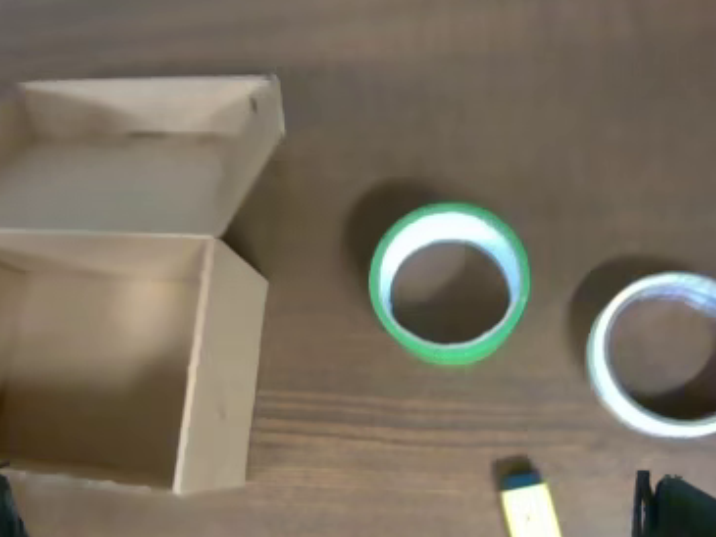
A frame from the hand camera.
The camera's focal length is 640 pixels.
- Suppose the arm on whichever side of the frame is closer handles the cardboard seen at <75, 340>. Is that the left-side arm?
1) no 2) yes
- 2) yes
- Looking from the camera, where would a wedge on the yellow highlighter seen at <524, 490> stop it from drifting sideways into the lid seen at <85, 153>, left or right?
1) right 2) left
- 2) left
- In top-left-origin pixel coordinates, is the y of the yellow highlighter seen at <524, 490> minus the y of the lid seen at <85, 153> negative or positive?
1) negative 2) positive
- 2) positive
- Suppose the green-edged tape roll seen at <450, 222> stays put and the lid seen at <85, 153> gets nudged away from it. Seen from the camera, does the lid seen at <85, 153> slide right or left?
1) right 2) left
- 2) left
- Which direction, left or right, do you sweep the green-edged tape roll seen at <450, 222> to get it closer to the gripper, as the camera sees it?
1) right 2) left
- 2) left
